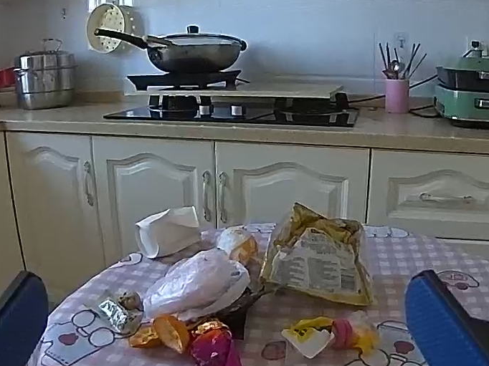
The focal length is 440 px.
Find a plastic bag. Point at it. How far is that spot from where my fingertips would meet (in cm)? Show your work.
Where the fingertips would meet: at (229, 271), depth ≈ 12.9 cm
Plastic bag: at (204, 283), depth ≈ 39.8 cm
Forward = object depth - fingertip depth = 39.8 - 12.9 = 26.9 cm
Right of the fingertips ≈ -2.0 cm
Down from the fingertips ≈ 8.7 cm
Total distance = √(forward² + right² + down²) = √(26.9² + (-2.0)² + 8.7²) = 28.3 cm
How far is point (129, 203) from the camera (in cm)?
133.5
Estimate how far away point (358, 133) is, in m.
1.053
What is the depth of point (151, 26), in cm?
182.3
